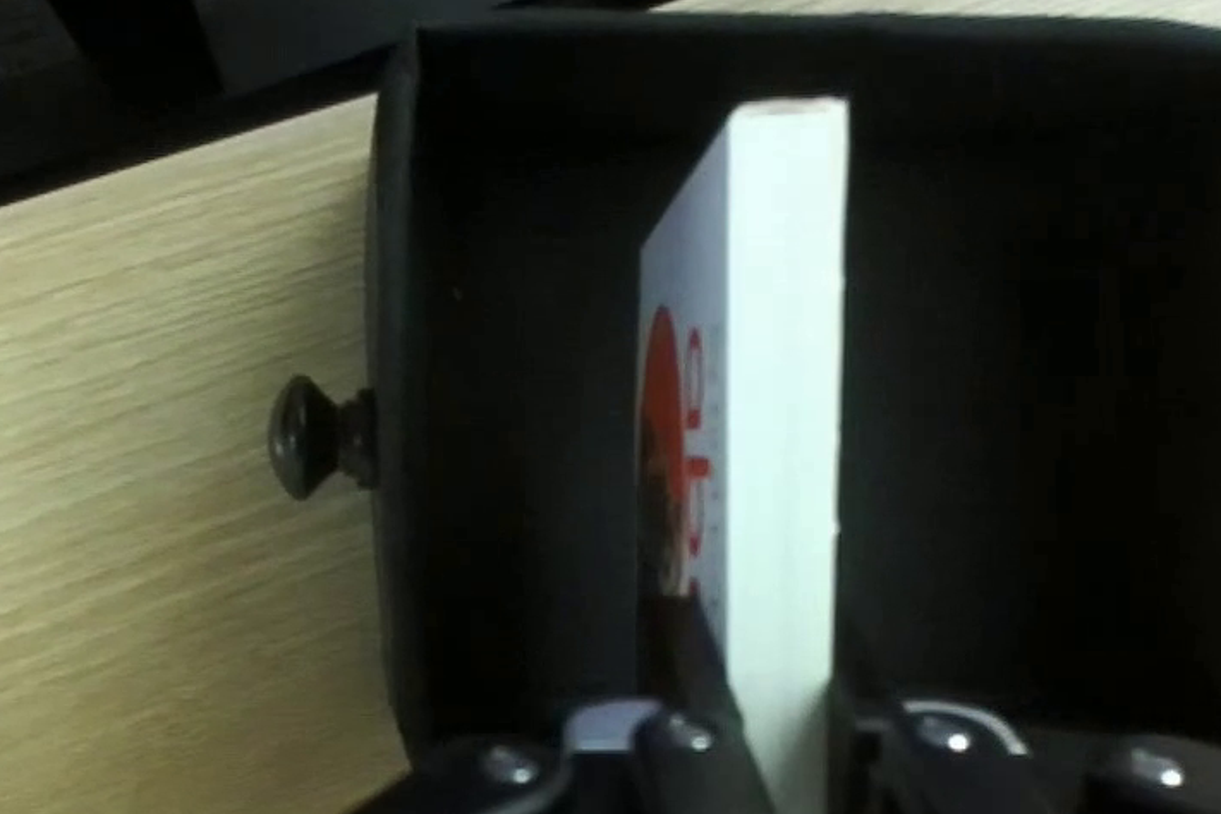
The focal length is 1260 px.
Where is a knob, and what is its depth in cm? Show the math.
Location: (304, 438)
Endpoints: (321, 388), (321, 486)
Apparent span = 486 - 388 = 98 px
Physical span ~ 1.8 cm
Distance = focal length * physical span / apparent span = 1260 * 1.8 / 98 = 23.1 cm
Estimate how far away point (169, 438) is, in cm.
27.3
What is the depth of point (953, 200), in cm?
28.4
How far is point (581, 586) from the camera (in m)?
0.28
